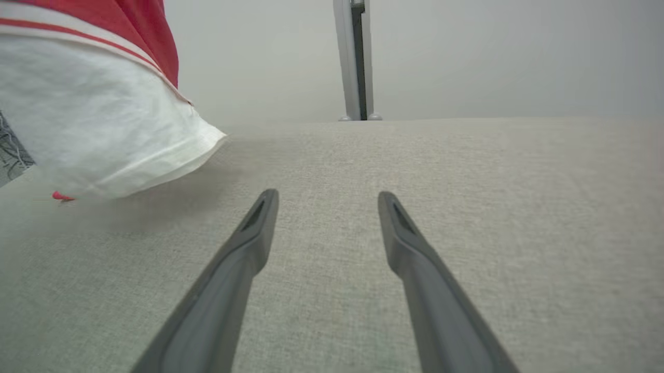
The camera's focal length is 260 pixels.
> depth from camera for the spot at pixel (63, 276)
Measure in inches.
7.8in
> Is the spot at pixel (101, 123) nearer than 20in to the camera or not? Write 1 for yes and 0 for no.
1
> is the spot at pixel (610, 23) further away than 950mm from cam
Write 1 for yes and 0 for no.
0
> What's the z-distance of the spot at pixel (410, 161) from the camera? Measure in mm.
251mm
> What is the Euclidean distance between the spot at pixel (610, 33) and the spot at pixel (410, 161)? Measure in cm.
54.1cm
